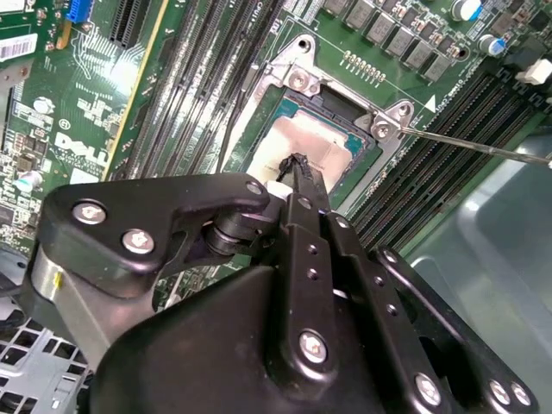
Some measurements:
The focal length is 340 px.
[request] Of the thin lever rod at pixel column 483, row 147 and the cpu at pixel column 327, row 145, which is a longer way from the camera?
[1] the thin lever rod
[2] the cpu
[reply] [2] the cpu
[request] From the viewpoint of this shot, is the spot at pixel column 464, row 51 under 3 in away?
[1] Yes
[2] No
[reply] [2] No
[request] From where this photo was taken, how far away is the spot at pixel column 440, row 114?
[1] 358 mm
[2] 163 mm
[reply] [2] 163 mm
